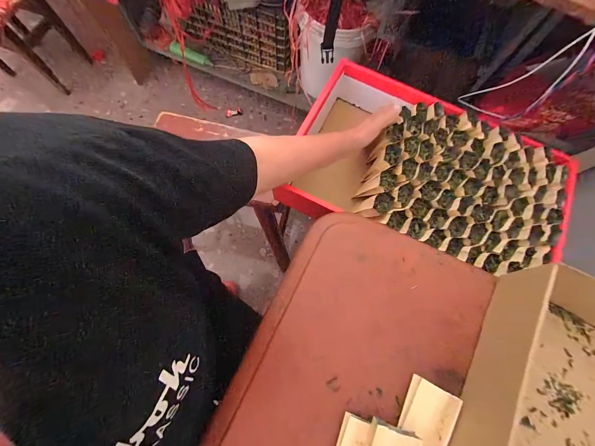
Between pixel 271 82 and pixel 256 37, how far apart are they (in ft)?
0.55

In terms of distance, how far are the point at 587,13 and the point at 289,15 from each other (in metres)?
0.79

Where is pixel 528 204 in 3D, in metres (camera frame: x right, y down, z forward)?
(0.414, -0.033, 0.475)

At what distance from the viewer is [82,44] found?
3.738 ft

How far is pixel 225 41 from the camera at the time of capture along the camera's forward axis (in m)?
1.10

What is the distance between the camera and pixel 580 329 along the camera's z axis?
1.105 feet

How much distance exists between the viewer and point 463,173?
19.23 inches

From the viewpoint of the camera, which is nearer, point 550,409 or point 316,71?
point 550,409

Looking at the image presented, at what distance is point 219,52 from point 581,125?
4.170 feet

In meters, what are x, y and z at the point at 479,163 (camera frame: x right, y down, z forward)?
(0.337, -0.111, 0.492)

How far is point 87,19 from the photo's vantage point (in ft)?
3.51

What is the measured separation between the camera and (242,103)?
48.28 inches

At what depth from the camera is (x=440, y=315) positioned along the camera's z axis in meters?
0.35

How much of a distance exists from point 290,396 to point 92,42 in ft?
5.12

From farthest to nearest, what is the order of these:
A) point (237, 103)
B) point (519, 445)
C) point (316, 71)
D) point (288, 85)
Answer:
point (237, 103)
point (288, 85)
point (316, 71)
point (519, 445)

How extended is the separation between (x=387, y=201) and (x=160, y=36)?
1.21m

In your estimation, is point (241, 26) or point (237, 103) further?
point (237, 103)

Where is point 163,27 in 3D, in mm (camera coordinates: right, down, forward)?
(-543, -792, 1072)

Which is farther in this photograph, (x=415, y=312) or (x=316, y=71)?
(x=316, y=71)

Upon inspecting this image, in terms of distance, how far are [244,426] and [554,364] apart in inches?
14.91

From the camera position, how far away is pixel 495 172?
0.49m

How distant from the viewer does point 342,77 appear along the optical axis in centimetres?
56.5

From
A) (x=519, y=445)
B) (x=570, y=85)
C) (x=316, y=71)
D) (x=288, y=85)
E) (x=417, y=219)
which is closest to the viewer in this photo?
(x=519, y=445)
